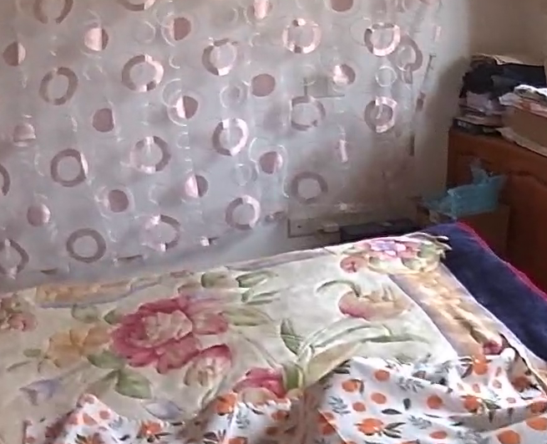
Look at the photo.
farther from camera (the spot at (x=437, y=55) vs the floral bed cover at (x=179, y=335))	spot at (x=437, y=55)
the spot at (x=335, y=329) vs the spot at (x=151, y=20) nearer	spot at (x=335, y=329)
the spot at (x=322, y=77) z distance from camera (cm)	204
